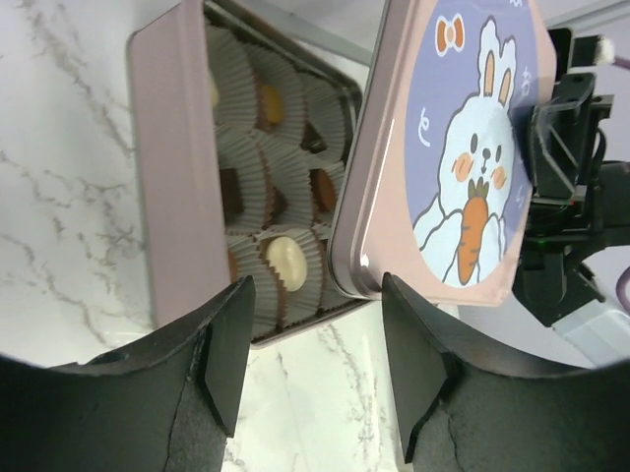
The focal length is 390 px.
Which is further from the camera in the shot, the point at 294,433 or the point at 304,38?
the point at 304,38

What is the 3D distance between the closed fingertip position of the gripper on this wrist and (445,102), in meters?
0.093

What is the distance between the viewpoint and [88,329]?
0.174 m

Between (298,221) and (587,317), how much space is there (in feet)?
0.923

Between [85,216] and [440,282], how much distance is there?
6.74 inches

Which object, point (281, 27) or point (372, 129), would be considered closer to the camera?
point (372, 129)

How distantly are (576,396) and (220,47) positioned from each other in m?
0.238

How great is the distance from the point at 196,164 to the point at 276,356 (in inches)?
6.26

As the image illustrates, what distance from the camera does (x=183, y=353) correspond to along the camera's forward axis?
7.7 cm

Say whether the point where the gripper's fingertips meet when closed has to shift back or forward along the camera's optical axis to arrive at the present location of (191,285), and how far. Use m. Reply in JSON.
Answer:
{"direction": "forward", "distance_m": 0.034}

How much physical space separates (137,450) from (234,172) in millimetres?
185

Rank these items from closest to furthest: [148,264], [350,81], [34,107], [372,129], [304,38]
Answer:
[372,129] < [34,107] < [148,264] < [350,81] < [304,38]

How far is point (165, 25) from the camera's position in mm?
188

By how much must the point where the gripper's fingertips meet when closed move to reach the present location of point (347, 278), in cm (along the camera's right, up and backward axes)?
(1.2, 0.3, 0.7)

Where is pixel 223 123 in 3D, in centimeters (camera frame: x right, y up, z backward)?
(-5.5, 6.4, -21.7)

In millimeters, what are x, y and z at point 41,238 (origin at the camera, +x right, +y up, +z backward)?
(-119, 0, -162)

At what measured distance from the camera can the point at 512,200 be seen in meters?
0.232

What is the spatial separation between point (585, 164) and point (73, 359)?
33.5 cm

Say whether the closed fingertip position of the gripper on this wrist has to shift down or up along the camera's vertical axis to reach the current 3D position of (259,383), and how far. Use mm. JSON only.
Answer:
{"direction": "down", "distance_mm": 80}

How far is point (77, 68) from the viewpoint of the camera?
18.3cm

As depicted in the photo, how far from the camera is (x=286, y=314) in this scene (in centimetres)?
23.9

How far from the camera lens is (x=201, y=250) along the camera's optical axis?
0.587ft

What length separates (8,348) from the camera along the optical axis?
0.487ft

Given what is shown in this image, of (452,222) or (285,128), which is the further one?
(285,128)

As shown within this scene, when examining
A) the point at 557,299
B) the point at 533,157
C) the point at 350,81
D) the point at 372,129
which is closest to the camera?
the point at 372,129

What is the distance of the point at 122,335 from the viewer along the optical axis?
0.612ft

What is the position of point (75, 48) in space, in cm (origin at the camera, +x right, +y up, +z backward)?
(-11.8, 9.1, -18.4)
